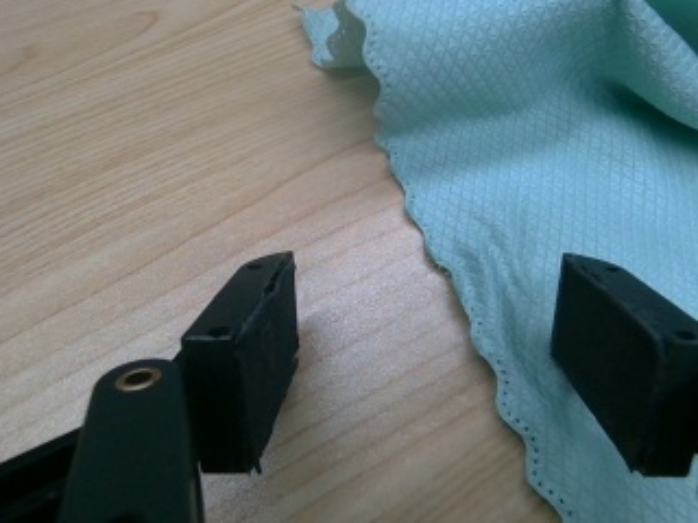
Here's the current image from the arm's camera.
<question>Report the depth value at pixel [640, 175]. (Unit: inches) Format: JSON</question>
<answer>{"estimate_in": 5.0}</answer>
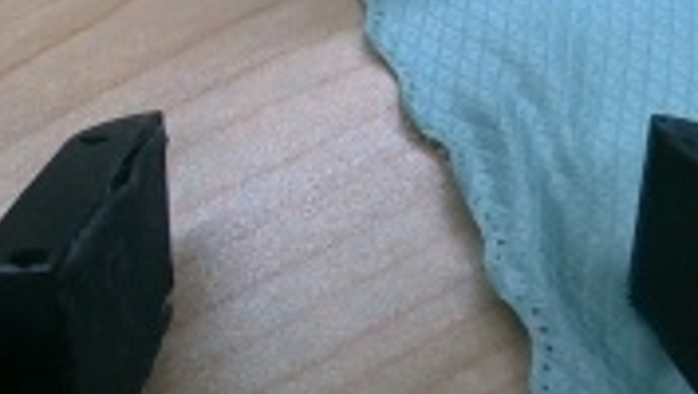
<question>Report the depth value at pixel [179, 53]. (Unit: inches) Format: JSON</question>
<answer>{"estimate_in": 4.9}</answer>
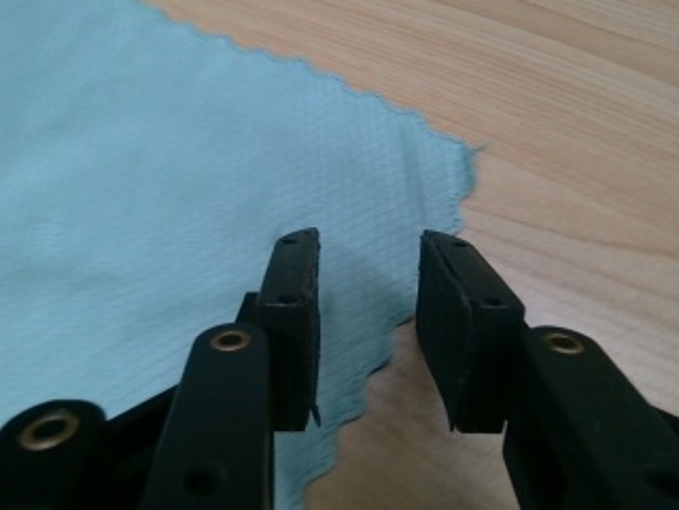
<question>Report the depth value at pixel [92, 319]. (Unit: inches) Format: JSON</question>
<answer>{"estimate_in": 4.5}</answer>
